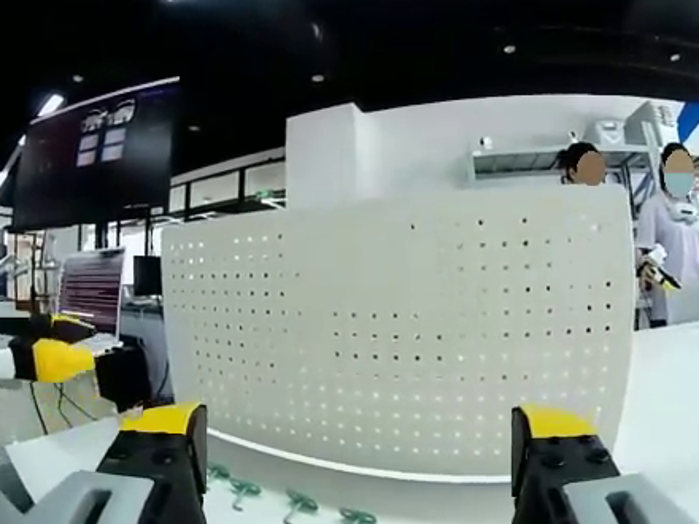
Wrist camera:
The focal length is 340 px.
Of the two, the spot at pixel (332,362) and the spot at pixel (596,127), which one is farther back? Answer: The spot at pixel (596,127)
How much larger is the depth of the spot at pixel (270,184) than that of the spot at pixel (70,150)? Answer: 3.35 m
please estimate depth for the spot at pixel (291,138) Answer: 3.09 m
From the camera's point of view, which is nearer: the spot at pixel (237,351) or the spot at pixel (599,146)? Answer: The spot at pixel (237,351)
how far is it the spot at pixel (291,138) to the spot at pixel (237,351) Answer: 2.96 m
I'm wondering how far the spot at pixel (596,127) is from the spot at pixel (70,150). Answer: 3.00 m
